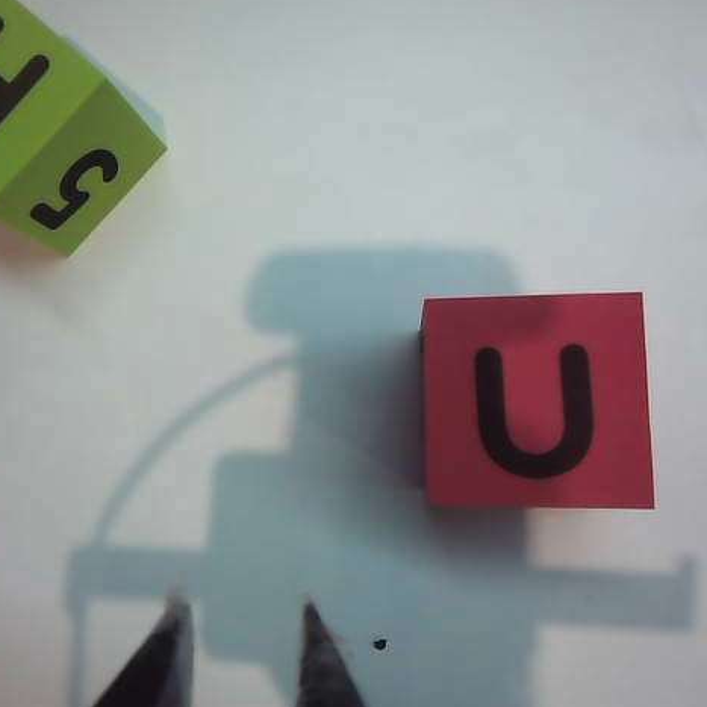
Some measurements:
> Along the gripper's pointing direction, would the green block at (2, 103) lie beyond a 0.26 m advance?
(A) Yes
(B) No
(B)
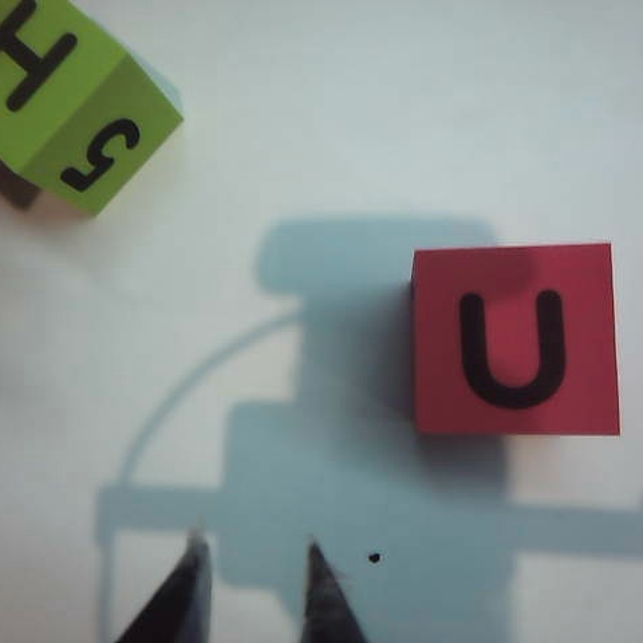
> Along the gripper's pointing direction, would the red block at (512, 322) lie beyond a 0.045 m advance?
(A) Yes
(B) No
(A)
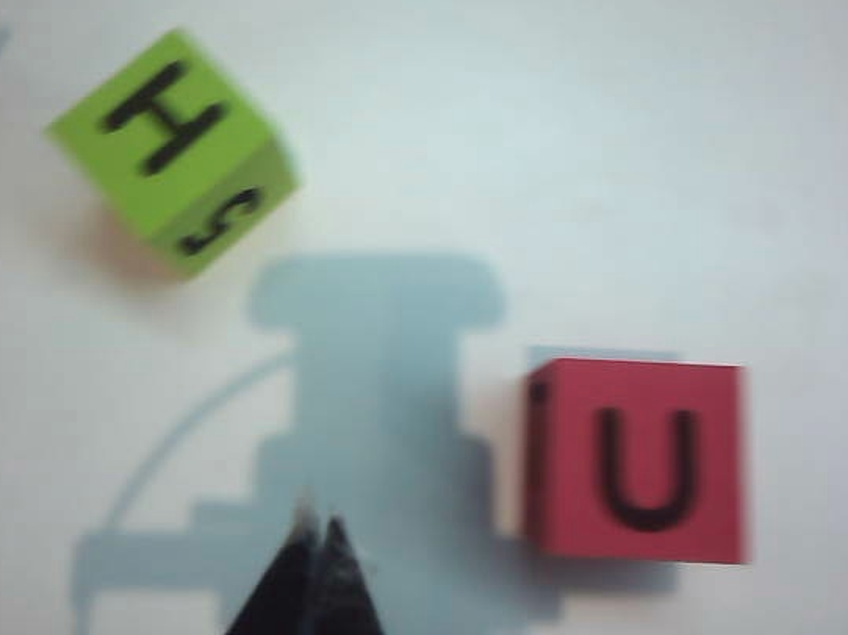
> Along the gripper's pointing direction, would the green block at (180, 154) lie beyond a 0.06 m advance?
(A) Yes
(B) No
(A)
